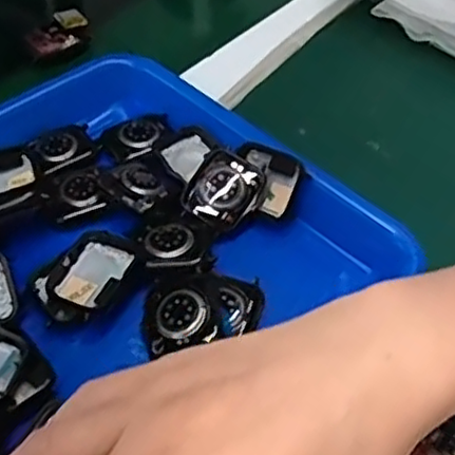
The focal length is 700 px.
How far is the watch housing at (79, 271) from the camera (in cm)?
34.3
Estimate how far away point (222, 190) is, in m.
0.37
